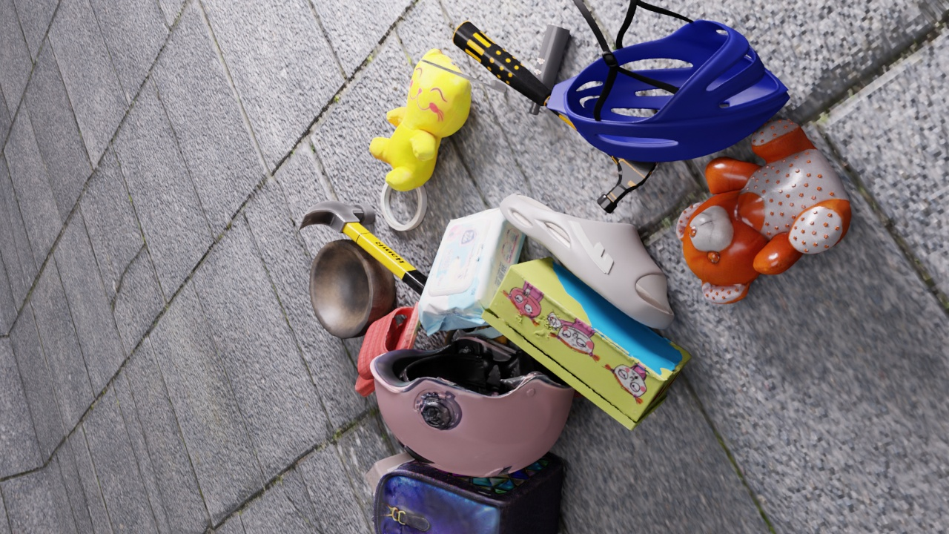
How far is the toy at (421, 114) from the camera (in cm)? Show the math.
Edges: (456, 66), (386, 183)
Physical size across the line of sight ≈ 19.8 cm
Size in the image = √((456 − 386)² + (183 − 66)²) = 136 px
Focal length ≈ 680 px
Distance = focal length × physical size ÷ size in the image = 680 × 19.8 ÷ 136 = 99.0 cm
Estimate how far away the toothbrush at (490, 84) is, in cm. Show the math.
Edges: (421, 60), (506, 89)
Physical size across the line of sight ≈ 11.5 cm
Size in the image = √((506 − 421)² + (89 − 60)²) = 90 px
Distance = focal length × physical size ÷ size in the image = 680 × 11.5 ÷ 90 = 86.9 cm
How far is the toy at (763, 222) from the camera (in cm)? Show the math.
Edges: (684, 257), (833, 170)
Physical size across the line of sight ≈ 17.8 cm
Size in the image = √((833 − 684)² + (257 − 170)²) = 173 px
Distance = focal length × physical size ÷ size in the image = 680 × 17.8 ÷ 173 = 70.0 cm
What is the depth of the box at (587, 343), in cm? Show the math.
Edges: (501, 283), (665, 396)
Physical size across the line of sight ≈ 23.5 cm
Size in the image = √((665 − 501)² + (396 − 283)²) = 199 px
Distance = focal length × physical size ÷ size in the image = 680 × 23.5 ÷ 199 = 80.3 cm
